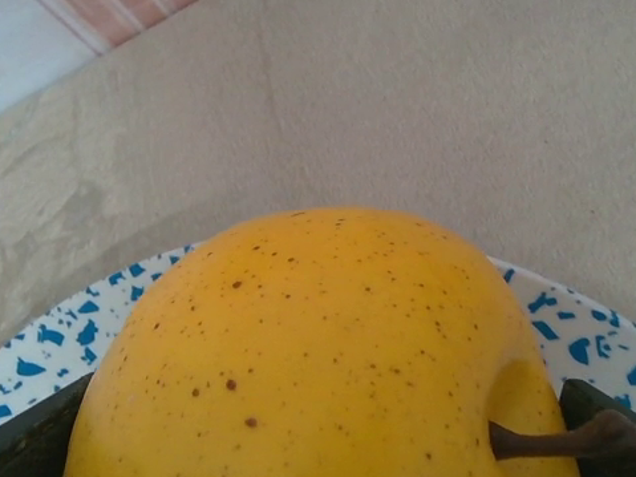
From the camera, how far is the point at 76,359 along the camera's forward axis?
5.56 inches

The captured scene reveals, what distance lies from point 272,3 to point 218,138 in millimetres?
47

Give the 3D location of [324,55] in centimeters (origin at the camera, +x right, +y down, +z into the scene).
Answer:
(0.2, -5.4, 15.3)

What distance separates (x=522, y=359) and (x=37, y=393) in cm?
12.7

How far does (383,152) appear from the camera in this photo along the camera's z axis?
141mm

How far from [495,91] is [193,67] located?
0.092 m

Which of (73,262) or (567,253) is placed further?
(73,262)

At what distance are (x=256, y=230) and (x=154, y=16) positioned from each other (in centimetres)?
12.7

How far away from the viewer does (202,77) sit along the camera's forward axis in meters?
0.163

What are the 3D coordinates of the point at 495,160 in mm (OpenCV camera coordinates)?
(46, -20, 132)

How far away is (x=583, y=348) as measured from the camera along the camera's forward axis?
0.354 feet

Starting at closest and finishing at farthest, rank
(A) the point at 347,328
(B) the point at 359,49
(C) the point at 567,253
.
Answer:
(A) the point at 347,328, (C) the point at 567,253, (B) the point at 359,49

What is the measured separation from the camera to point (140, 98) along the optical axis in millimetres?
167

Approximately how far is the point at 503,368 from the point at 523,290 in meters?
0.047

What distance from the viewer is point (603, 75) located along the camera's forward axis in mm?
130

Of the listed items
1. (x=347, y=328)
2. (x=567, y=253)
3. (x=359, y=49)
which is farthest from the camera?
(x=359, y=49)

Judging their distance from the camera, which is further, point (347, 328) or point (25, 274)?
point (25, 274)

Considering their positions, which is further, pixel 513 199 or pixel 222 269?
pixel 513 199

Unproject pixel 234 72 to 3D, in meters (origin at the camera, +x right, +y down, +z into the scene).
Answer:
(-0.026, -0.051, 0.160)

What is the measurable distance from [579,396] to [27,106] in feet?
0.610

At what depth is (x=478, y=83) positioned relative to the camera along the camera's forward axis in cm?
13.8

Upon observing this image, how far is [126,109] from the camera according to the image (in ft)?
0.551

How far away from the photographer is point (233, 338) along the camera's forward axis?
2.52 inches
